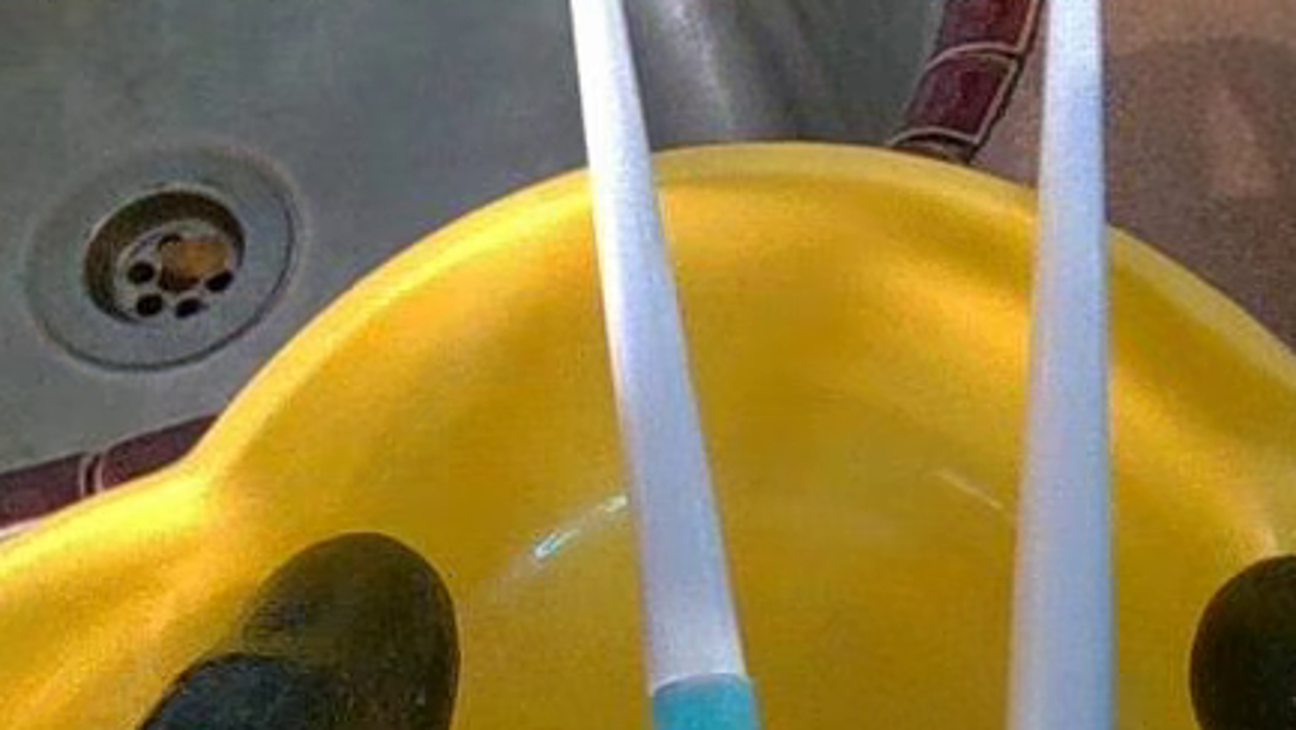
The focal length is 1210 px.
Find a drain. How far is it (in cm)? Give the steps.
Position in the image: (160, 261)
Edge pixels: (31, 260), (288, 260)
Apparent size = 288 - 31 = 257 px
Physical size ≈ 8.4 cm
Distance from the camera = focal length * physical size / apparent size = 1210 * 8.4 / 257 = 39.5 cm
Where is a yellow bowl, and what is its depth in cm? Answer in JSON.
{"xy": [372, 426], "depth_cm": 11.4}
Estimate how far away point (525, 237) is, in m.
0.109
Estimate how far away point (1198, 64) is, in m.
0.196
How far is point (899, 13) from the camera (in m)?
0.237
